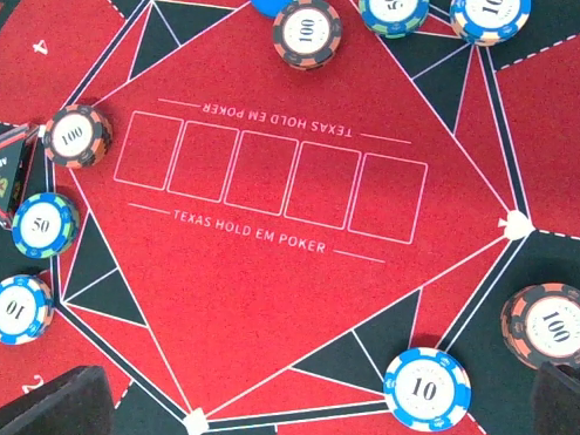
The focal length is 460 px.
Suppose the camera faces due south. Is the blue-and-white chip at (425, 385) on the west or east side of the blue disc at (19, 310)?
West
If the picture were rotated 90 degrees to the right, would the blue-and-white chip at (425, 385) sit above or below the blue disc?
Below
